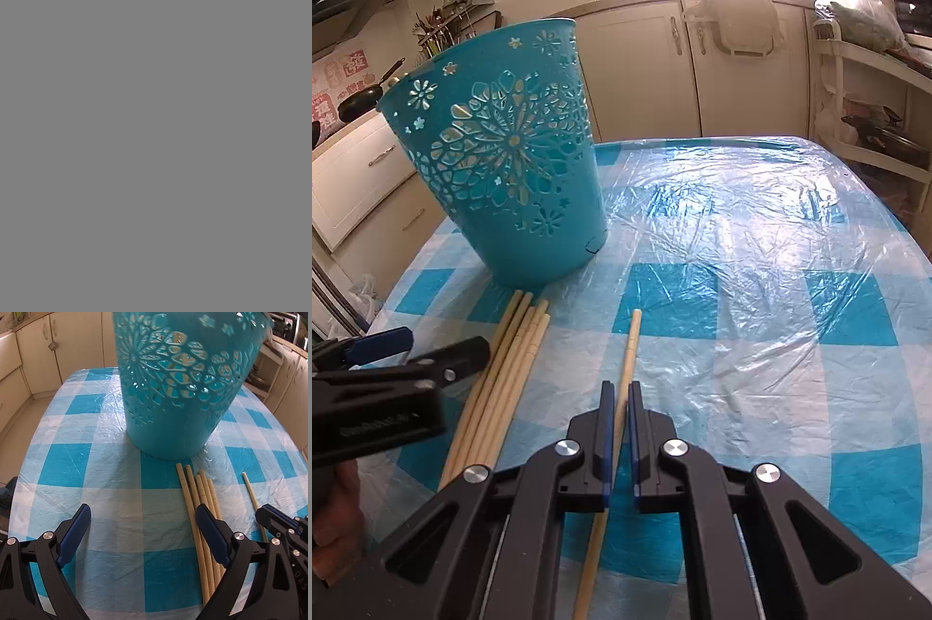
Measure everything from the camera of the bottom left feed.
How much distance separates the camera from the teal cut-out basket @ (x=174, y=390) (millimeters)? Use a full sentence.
The z-distance from the camera to the teal cut-out basket @ (x=174, y=390) is 81 mm.
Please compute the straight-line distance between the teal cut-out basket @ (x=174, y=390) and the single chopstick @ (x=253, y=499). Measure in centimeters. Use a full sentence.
Taking depth into account, the teal cut-out basket @ (x=174, y=390) and the single chopstick @ (x=253, y=499) are 14.3 cm apart.
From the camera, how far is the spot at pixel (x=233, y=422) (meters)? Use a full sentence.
The depth of the spot at pixel (x=233, y=422) is 0.212 m.
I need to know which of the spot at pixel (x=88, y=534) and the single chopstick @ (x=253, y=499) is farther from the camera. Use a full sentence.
Between the spot at pixel (x=88, y=534) and the single chopstick @ (x=253, y=499), the object deeper in the scene is the single chopstick @ (x=253, y=499).
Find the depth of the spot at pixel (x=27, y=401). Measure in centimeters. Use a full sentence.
The spot at pixel (x=27, y=401) appears at a camera distance of 82.0 cm.
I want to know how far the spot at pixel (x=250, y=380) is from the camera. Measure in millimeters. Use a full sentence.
The camera is separated from the spot at pixel (x=250, y=380) by 604 mm.
